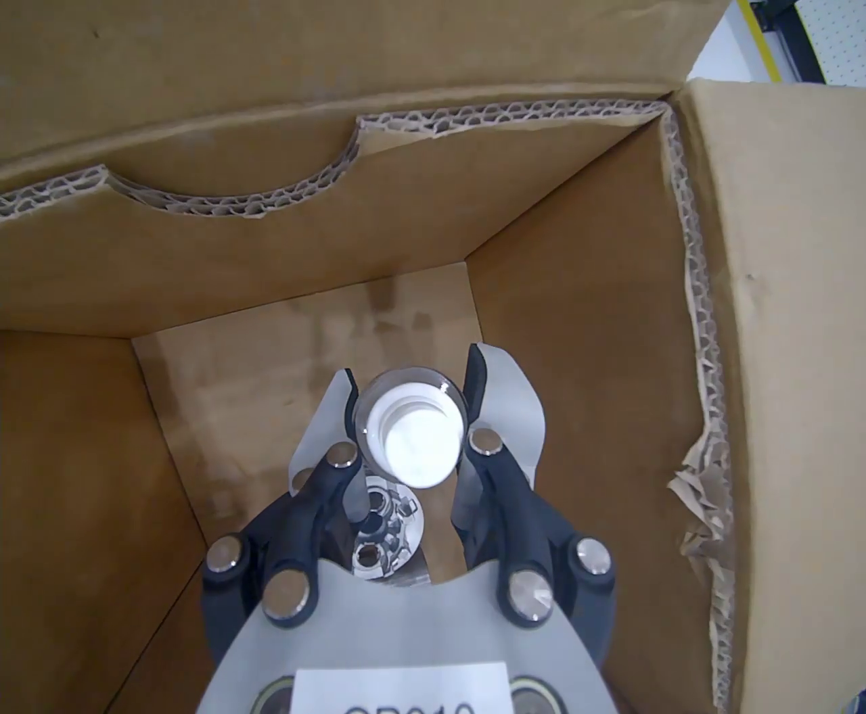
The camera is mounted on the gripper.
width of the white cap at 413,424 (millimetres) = 27
